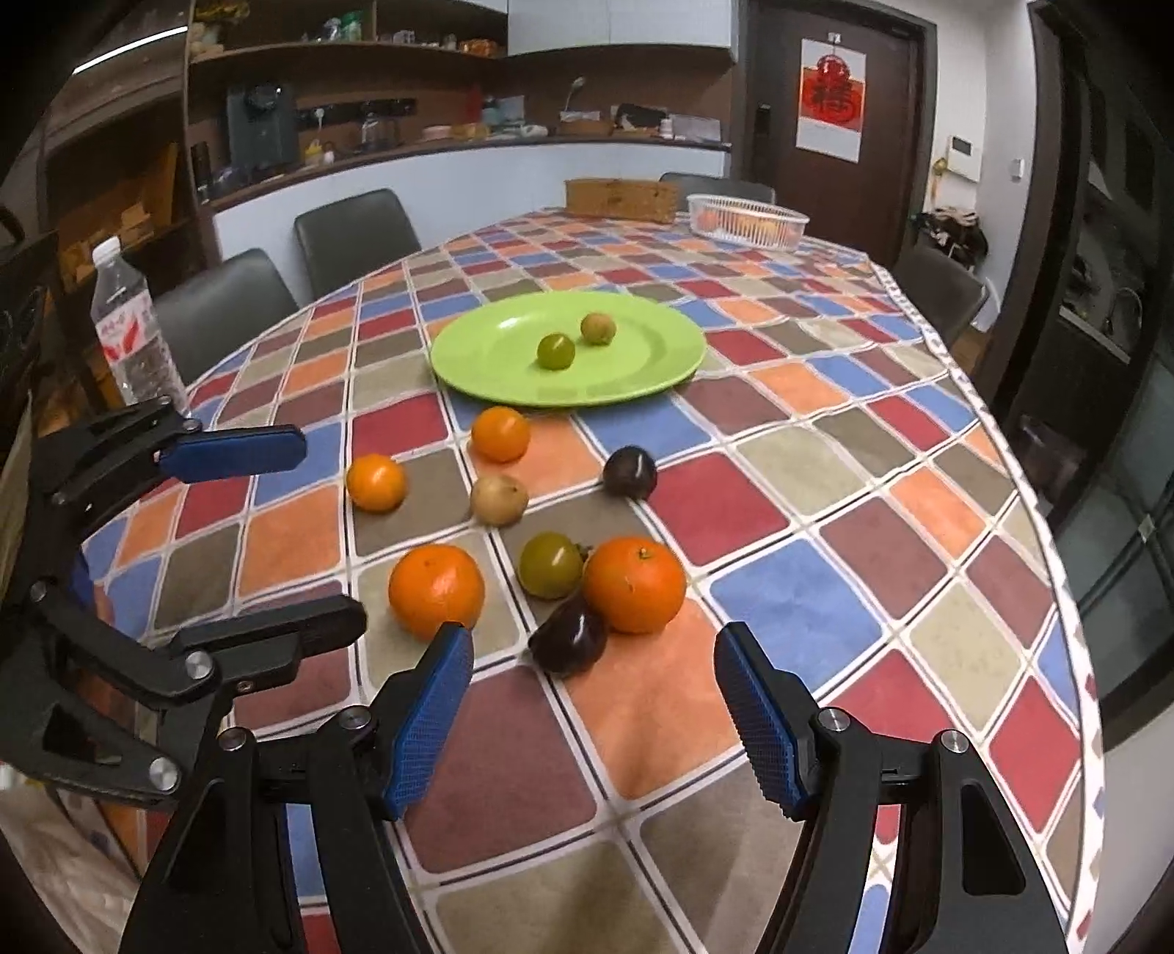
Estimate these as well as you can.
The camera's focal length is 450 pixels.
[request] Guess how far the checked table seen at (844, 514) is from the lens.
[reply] 23 centimeters
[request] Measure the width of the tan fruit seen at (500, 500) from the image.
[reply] 3 centimeters
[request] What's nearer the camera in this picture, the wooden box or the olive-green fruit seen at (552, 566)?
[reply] The olive-green fruit
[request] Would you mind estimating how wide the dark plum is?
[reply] 3 centimeters
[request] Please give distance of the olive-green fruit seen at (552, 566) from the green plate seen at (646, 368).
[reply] 20 centimeters
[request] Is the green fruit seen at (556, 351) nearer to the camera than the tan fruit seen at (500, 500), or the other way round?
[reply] The tan fruit
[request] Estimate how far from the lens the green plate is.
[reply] 33 centimeters
